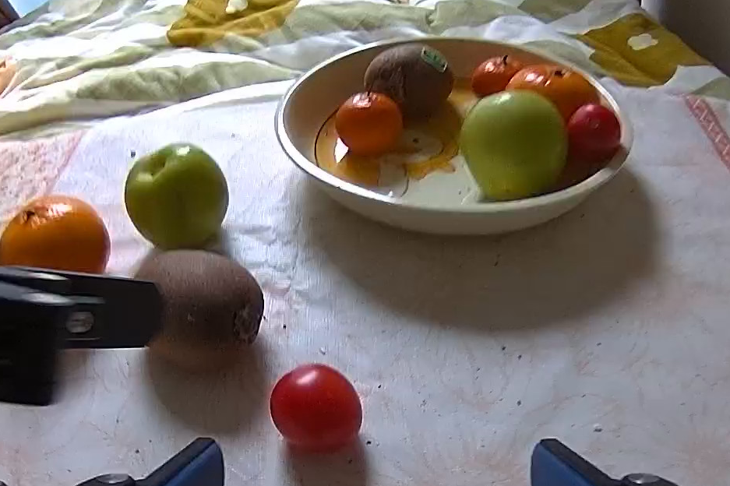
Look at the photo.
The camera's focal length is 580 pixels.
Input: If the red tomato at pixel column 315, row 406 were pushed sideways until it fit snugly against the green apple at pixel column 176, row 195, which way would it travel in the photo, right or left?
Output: left
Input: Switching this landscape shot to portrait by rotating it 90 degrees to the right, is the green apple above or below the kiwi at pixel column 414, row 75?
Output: above
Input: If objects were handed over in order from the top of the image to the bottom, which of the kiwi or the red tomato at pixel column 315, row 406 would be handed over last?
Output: the red tomato
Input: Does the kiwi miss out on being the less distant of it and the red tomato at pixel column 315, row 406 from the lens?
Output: yes
